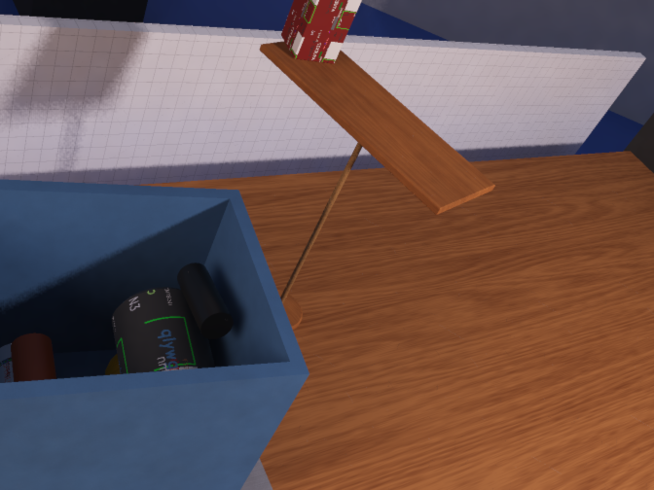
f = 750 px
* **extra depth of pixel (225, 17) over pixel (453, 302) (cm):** 178.4
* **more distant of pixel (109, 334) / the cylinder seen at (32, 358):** pixel (109, 334)
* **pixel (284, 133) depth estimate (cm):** 119.7
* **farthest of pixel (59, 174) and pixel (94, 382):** pixel (59, 174)
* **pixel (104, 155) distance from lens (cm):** 104.8
